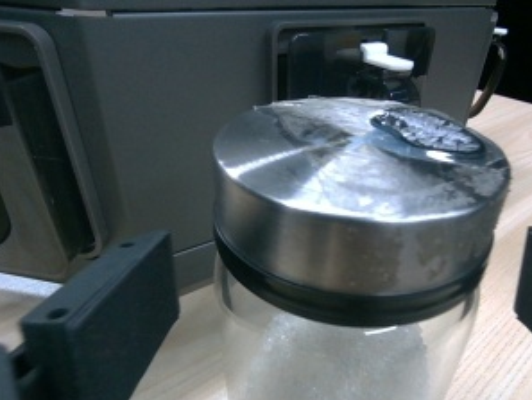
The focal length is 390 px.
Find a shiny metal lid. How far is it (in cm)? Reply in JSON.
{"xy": [360, 183], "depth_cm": 5.4}
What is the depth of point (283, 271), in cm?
6.2
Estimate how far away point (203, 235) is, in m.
0.17
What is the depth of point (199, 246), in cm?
16.8
